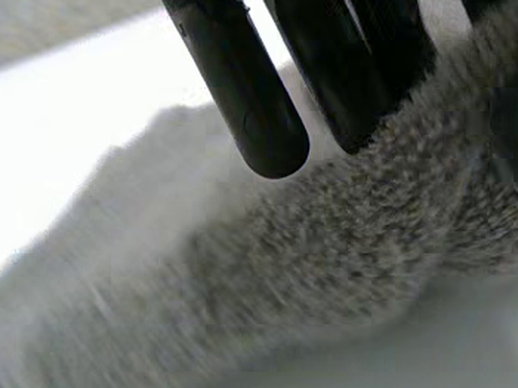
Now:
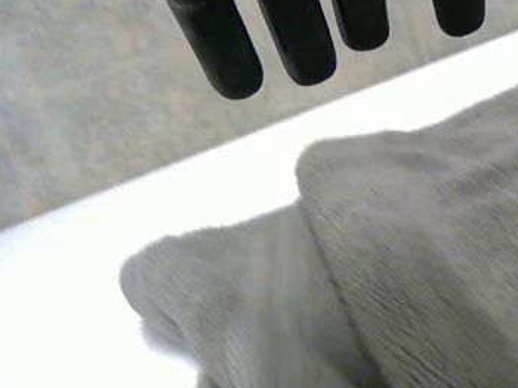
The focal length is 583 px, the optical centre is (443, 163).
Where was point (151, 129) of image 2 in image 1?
[18, 15]
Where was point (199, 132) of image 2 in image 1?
[72, 19]
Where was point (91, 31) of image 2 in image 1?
out of view
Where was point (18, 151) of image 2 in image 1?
out of view
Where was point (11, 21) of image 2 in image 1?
out of view
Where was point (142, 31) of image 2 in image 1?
out of view
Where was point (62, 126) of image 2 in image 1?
out of view
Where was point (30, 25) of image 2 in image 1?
out of view
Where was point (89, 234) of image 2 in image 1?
out of view
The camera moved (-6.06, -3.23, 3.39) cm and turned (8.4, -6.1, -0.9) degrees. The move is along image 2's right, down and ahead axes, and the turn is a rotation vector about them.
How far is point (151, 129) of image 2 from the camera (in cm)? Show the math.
Same point in image 1: (18, 15)
Lens distortion: too large to triangulate
Depth by eye ~ 65.4 cm
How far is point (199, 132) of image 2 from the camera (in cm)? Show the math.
Same point in image 1: (72, 19)
Lens distortion: too large to triangulate
Depth by eye ~ 67.0 cm
